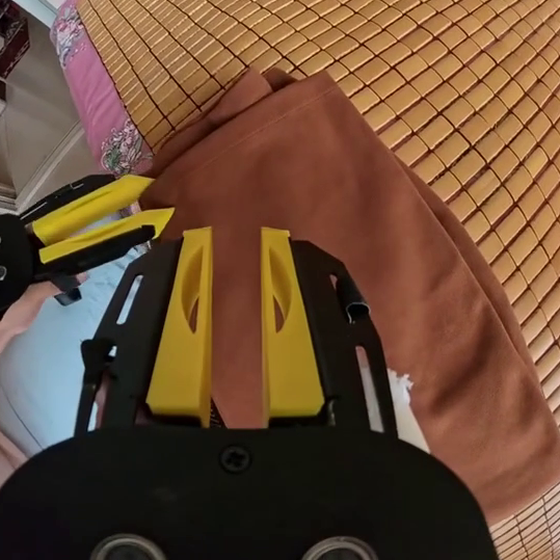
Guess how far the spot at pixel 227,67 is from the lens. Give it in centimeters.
Somewhere near 29.1 centimeters.
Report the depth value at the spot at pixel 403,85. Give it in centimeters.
Close to 25.4 centimeters.
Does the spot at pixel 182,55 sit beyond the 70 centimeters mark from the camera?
no
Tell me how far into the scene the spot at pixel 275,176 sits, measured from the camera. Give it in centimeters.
The spot at pixel 275,176 sits about 23.3 centimeters away.
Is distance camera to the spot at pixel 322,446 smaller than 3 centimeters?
no
